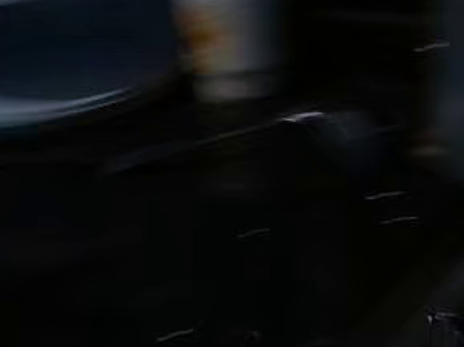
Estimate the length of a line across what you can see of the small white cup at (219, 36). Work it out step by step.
True size ≈ 8.3 cm
Edge pixels: (182, 36), (284, 36)
Size in the image = 284 − 182 = 102 px
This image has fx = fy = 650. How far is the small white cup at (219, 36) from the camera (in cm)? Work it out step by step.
Depth = focal length × true size ÷ size in the image = 650 × 8.3 ÷ 102 = 52.9 cm
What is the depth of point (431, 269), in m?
0.330
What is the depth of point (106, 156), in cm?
45.5
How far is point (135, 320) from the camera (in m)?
0.293
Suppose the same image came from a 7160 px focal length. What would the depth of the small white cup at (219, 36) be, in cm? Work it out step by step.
Depth = focal length × true size ÷ size in the image = 7160 × 8.3 ÷ 102 = 582.6 cm
